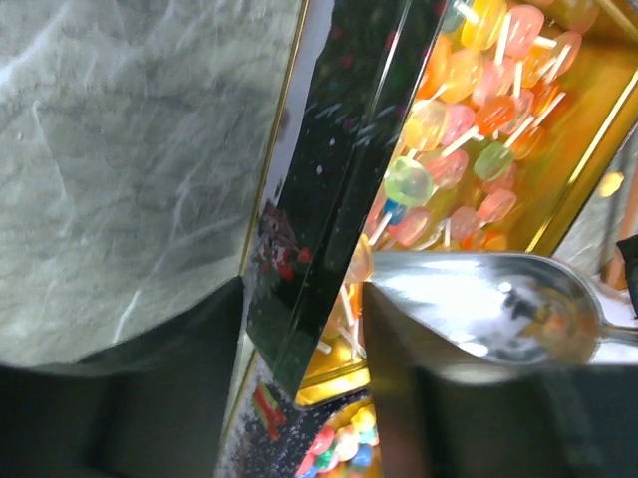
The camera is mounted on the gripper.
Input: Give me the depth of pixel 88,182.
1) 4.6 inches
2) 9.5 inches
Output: 1
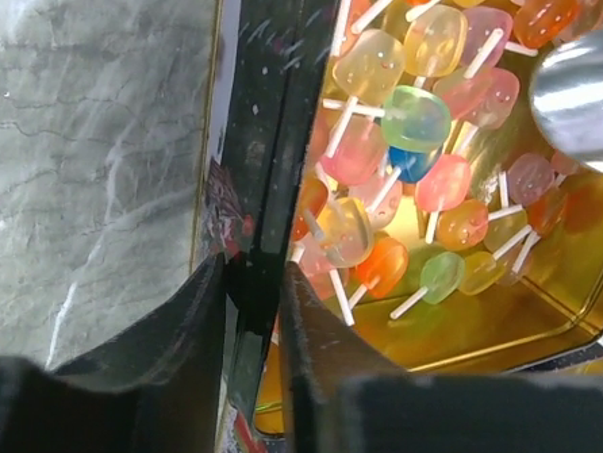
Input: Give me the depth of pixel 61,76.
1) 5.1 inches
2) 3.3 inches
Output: 1
